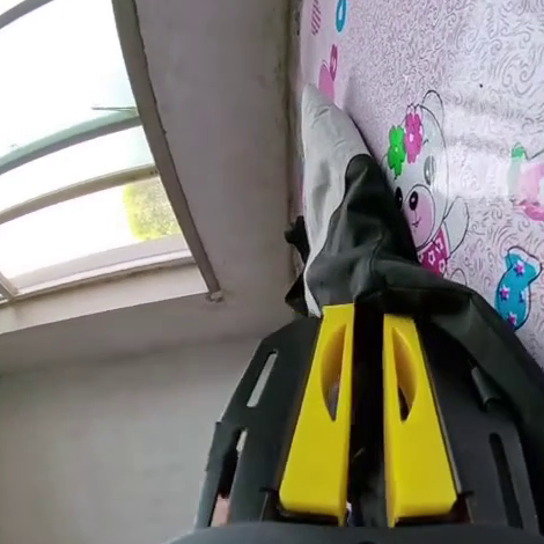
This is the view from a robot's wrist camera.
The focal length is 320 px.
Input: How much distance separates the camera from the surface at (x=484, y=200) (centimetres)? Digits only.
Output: 16.5
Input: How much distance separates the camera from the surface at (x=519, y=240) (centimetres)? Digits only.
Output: 13.7
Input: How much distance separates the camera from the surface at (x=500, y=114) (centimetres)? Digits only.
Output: 13.7
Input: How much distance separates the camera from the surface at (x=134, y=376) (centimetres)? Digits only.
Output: 253.8
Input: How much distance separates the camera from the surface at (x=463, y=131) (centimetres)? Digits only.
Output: 17.6
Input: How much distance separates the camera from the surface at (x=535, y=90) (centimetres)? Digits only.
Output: 10.8
